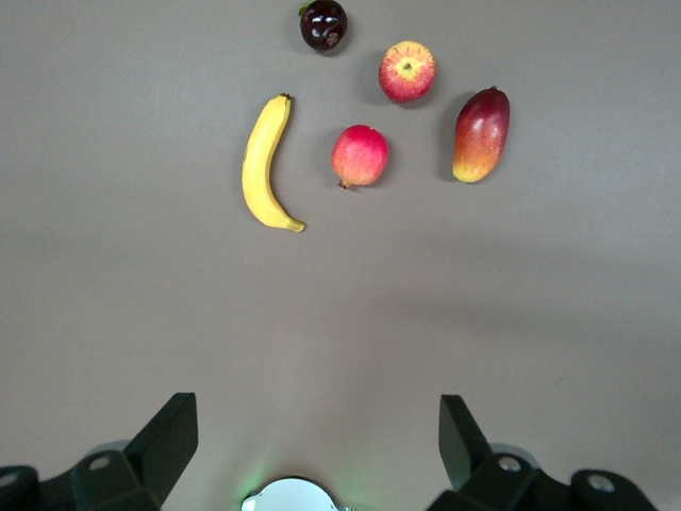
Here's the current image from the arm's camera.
I'd like the distance from the camera to point (629, 180). Roughly is fine.

578mm

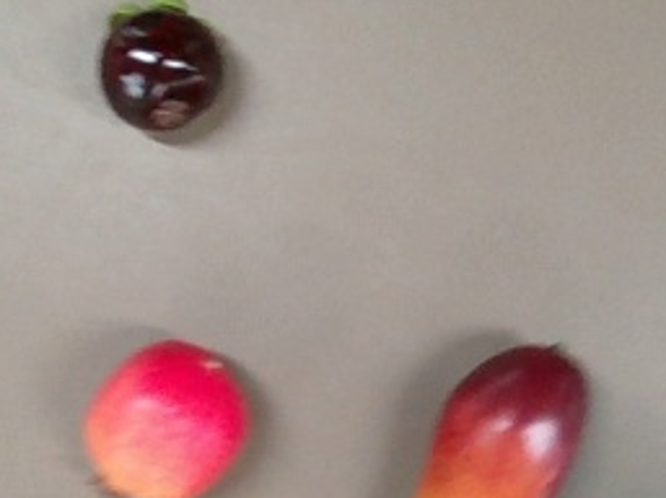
I'd like the distance from the camera to point (542, 182). Roughly is fine.

525mm

